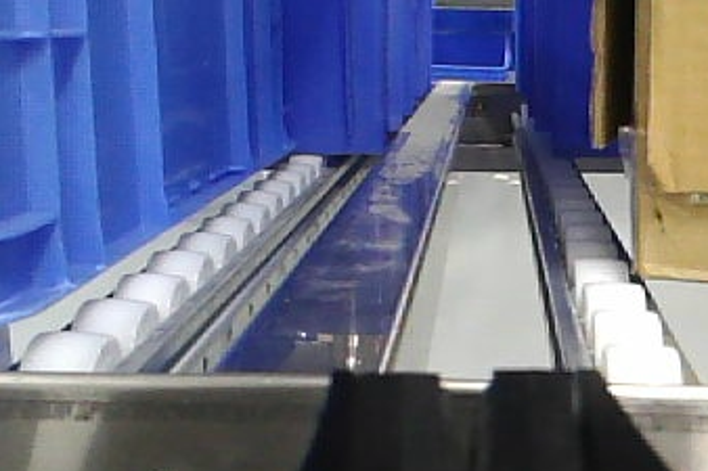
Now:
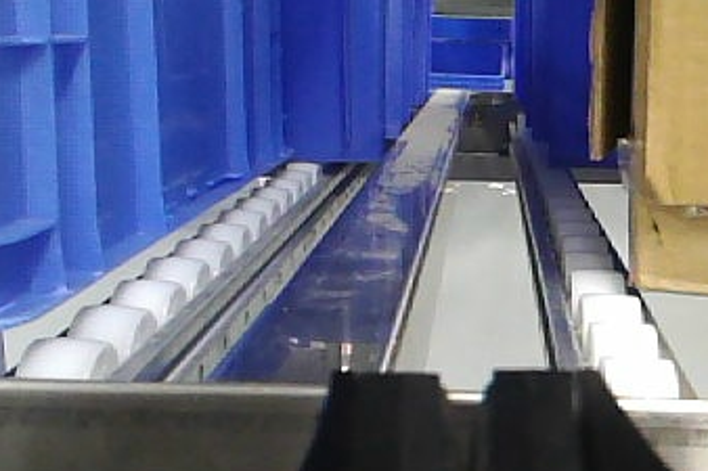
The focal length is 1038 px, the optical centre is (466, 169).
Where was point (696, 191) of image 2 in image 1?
[699, 178]
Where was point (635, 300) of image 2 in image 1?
[639, 288]
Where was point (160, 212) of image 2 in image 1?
[162, 206]
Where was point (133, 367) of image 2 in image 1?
[136, 360]
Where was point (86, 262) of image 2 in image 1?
[89, 256]
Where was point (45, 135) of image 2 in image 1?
[45, 129]
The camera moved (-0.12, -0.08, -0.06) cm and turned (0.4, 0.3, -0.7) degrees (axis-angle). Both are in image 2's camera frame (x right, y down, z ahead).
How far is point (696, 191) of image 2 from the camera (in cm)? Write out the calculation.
In image 1: (699, 178)
Lens distortion: small
Without the rotation = (699, 178) rotated by (-0.4, -0.3, 0.7) degrees = (693, 188)
Parallax in x = 693 − 696 = -3 px, too small to triangulate
Depth by eye ≈ 37.6 cm
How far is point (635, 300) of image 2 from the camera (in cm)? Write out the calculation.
In image 1: (639, 288)
Lens distortion: small
Without the rotation = (639, 288) rotated by (-0.4, -0.3, 0.7) degrees = (632, 297)
Parallax in x = 632 − 635 = -3 px, too small to triangulate
Depth by eye ≈ 39.6 cm
